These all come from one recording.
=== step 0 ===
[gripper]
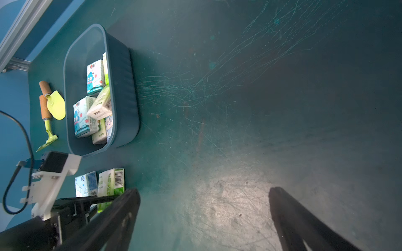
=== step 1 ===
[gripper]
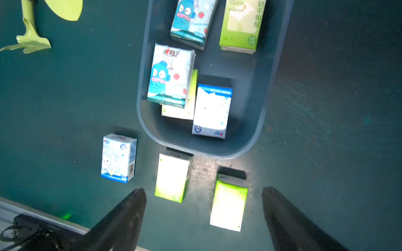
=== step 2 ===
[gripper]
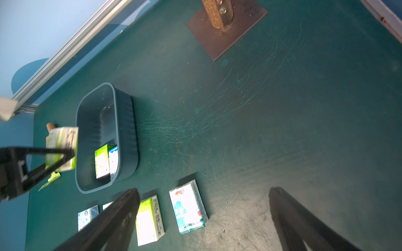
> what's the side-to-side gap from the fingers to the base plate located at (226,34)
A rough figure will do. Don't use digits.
right two inches
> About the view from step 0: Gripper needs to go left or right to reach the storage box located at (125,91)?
left
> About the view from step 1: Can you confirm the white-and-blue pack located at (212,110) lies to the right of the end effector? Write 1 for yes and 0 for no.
1
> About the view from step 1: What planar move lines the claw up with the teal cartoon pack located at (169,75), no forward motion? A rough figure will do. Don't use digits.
left two inches; up two inches
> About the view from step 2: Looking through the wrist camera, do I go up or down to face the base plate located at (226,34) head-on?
up
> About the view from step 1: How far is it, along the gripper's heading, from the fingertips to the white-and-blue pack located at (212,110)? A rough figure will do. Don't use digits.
five inches
